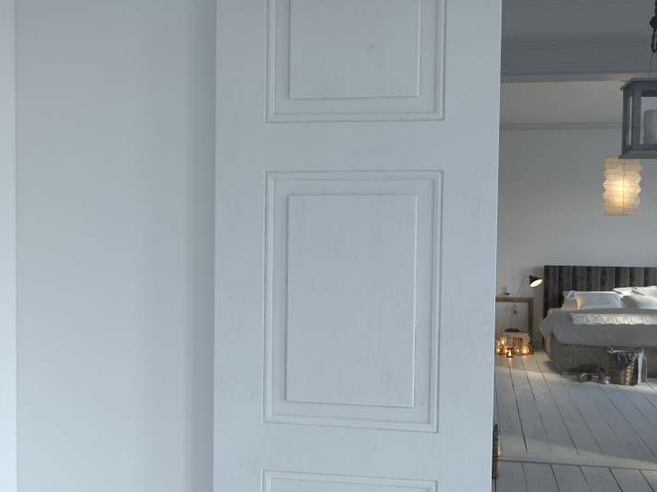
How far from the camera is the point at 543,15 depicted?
4809 mm

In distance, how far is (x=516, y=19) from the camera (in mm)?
4841

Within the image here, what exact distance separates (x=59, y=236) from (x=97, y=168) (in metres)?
0.21

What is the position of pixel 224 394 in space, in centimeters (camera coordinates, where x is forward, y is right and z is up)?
(195, -25, -36)

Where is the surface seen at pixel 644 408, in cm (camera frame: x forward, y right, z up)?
(648, 255, -131)

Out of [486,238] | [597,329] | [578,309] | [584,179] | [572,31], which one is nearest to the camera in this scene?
[486,238]

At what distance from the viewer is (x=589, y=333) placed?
8014mm

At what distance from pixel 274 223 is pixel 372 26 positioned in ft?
1.66

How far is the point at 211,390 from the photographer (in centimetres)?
204

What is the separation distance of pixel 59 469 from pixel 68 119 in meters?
0.92

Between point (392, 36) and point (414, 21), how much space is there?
6 cm

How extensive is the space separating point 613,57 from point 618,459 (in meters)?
2.40

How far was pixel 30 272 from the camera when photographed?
2.13 meters

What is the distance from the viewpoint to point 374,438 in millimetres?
1885

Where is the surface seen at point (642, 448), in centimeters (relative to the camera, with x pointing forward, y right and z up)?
(520, 204, -131)

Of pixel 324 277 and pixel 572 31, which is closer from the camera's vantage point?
pixel 324 277

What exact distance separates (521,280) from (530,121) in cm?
199

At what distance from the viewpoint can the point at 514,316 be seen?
10.3 metres

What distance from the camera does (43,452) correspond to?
2125mm

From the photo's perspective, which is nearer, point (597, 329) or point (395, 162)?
point (395, 162)

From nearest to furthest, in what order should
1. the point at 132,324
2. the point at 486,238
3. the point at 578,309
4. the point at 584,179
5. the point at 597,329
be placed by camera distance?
the point at 486,238 → the point at 132,324 → the point at 597,329 → the point at 578,309 → the point at 584,179

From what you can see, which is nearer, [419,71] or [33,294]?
[419,71]

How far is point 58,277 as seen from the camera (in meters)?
2.11
